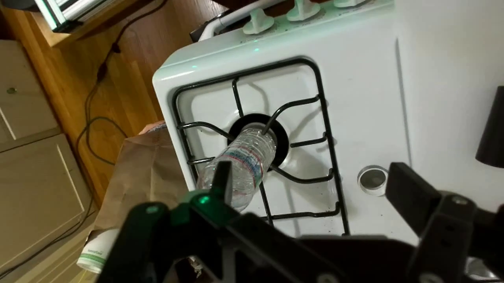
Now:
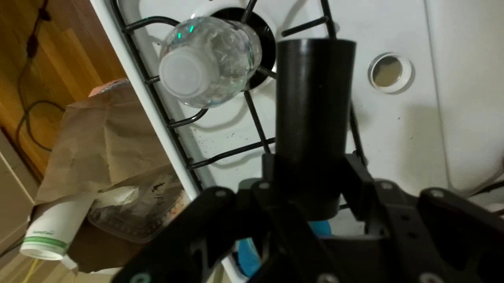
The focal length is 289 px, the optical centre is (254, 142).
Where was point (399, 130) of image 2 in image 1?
[381, 224]
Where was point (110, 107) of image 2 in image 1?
[158, 149]
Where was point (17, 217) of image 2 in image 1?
[68, 212]
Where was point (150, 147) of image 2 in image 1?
[184, 192]
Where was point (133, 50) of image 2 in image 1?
[182, 135]
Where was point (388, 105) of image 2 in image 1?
[373, 203]
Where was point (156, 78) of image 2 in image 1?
[196, 157]
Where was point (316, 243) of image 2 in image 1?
on the gripper
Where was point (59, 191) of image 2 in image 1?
[111, 221]
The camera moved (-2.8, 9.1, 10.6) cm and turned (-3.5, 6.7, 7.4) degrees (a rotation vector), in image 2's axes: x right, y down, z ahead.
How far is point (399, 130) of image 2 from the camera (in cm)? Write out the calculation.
In image 1: (381, 224)
Lens distortion: small
Without the rotation = (381, 224) rotated by (3.5, -6.7, -7.4) degrees = (349, 188)
Disparity in y = 188 - 130 = 58 px
Pixels from centre = 188 - 142 = 46 px
Depth = (focal length · move down - pixels from centre · move ahead) / disparity = (289 · 9.1 - 46 · 10.6) / 58 = (2629.9 - 487.6) / 58 = 2142.3 / 58 = 36.9 cm
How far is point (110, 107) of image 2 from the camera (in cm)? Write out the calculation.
In image 1: (158, 149)
Lens distortion: small
Without the rotation = (158, 149) rotated by (3.5, -6.7, -7.4) degrees = (120, 146)
Disparity in y = 146 - 107 = 39 px
Pixels from centre = 146 - 142 = 4 px
Depth = (focal length · move down - pixels from centre · move ahead) / disparity = (289 · 9.1 - 4 · 10.6) / 39 = (2629.9 - 42.4) / 39 = 2587.5 / 39 = 66.3 cm
